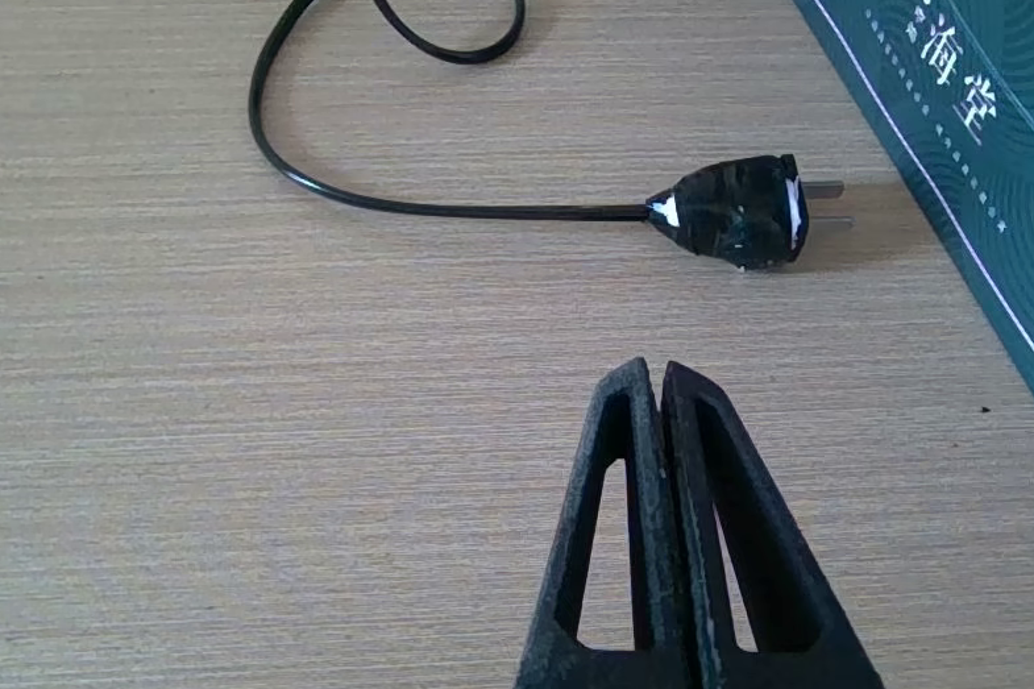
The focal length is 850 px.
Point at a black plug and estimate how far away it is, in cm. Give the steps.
Position in the image: (731, 214)
Endpoints: (689, 174), (805, 240)
Size in pixels = sqrt((805 - 689)^2 + (240 - 174)^2) = 133 px
Actual size ≈ 4.1 cm
Distance from the camera = focal length * actual size / size in pixels = 850 * 4.1 / 133 = 26.2 cm
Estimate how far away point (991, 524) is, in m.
0.24
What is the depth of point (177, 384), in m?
0.24
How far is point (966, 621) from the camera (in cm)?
23.0
